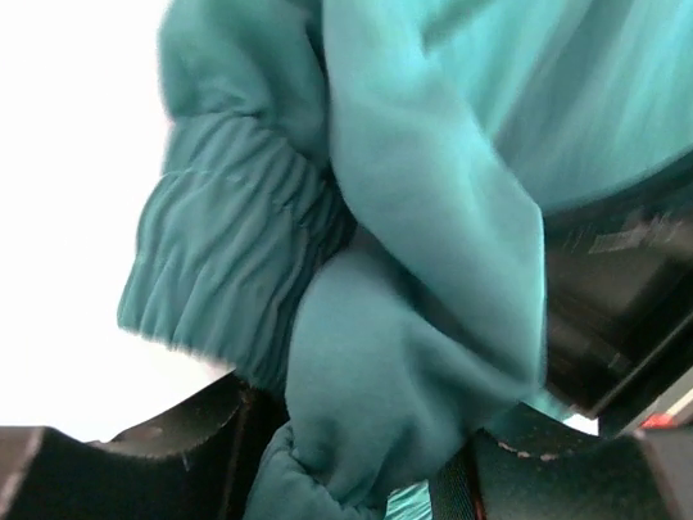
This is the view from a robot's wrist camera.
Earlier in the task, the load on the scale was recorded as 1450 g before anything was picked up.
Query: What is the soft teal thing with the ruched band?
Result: A piece of clothing
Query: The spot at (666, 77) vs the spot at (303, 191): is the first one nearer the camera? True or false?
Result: False
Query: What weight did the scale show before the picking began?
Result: The scale showed 1450 g.
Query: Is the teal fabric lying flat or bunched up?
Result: It is bunched up and hanging in loose folds.
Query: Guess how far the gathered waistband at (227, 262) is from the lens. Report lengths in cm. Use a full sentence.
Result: The distance between the lens and the gathered waistband at (227, 262) is 9.3 cm.
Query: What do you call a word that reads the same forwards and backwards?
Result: It is called a palindrome.
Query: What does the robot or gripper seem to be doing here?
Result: Handling a garment
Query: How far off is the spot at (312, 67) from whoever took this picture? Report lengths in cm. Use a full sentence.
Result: The z-distance from the camera to the spot at (312, 67) is 9.6 cm.
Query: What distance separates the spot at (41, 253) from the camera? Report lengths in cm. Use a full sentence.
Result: The z-distance from the camera to the spot at (41, 253) is 11.4 cm.
